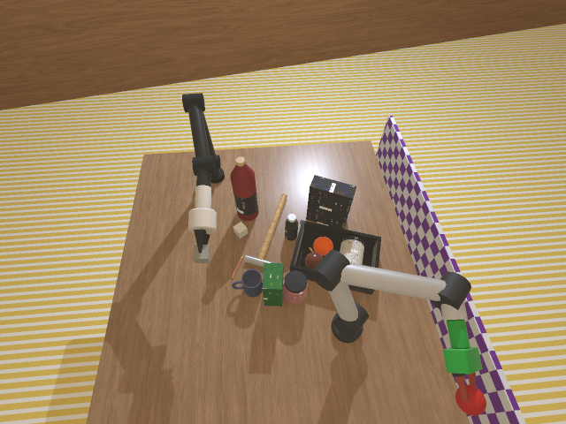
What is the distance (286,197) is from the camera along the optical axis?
4.530 ft

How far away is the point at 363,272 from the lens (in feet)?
2.842

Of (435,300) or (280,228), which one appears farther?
(280,228)

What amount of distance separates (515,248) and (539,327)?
0.554 metres

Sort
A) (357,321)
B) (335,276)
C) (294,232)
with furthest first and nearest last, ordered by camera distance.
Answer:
(294,232), (357,321), (335,276)

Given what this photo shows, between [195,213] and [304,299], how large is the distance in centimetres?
49.6

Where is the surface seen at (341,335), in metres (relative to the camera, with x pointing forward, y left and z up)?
(1.045, -0.188, -0.395)

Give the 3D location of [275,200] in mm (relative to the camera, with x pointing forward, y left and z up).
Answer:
(1395, 32, 47)

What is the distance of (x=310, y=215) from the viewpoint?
130.4 centimetres

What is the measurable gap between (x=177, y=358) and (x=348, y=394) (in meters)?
0.540

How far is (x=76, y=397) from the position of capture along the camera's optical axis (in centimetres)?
178.9

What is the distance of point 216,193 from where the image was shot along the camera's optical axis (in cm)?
141.8

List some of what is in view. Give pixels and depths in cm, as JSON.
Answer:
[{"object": "hammer", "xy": [268, 237], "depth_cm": 126.3}, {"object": "block", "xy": [202, 255], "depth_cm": 91.8}, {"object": "bottle", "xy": [291, 227], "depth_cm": 120.7}, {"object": "mug", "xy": [250, 281], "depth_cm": 118.2}]

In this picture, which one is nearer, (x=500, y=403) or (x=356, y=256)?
(x=500, y=403)

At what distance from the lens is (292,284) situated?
1064 millimetres

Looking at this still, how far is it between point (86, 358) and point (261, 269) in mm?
1423

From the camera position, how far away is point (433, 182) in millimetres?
2679

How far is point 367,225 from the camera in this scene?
1.325 meters
